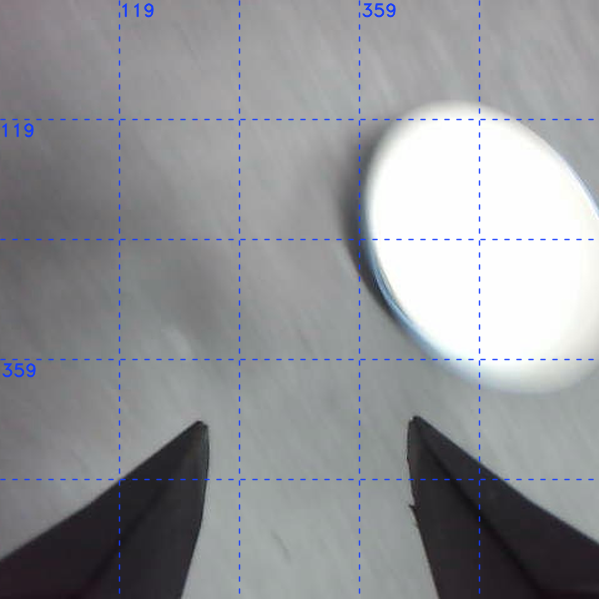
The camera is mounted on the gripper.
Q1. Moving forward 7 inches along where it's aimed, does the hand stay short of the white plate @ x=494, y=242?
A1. yep

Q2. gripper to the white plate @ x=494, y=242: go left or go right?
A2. right

